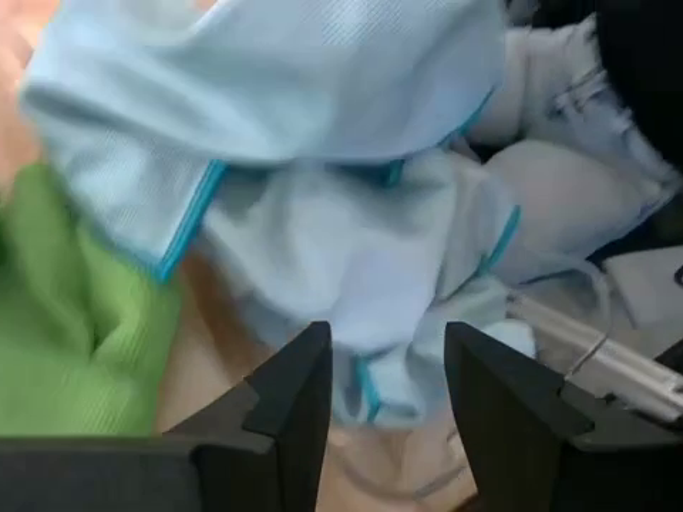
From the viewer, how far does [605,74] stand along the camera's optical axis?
0.69 meters

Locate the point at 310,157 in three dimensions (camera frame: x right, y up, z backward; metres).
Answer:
(-0.012, 0.039, -0.184)

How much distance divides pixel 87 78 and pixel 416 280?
0.15 metres

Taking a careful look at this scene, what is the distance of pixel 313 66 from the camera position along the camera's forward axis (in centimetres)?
14.0

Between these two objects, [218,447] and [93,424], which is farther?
[93,424]

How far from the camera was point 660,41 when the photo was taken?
61.9cm

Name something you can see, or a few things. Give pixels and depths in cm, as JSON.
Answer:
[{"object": "blue towels", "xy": [316, 169], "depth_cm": 20.0}, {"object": "green towels", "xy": [17, 315], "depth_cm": 16.7}]

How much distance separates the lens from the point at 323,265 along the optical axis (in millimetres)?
196

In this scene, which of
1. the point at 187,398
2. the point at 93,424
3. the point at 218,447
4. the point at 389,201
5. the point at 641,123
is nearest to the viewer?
the point at 218,447

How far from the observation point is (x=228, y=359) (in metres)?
0.28

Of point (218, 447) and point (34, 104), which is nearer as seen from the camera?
point (218, 447)

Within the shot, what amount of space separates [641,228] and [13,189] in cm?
91.9

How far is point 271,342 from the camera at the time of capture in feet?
0.91

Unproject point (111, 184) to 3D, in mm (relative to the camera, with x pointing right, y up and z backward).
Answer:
(-87, 27, -176)

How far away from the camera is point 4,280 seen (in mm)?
176

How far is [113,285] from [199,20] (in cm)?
10.1

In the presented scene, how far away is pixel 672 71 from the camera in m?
0.62

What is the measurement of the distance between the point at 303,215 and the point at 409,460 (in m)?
0.18
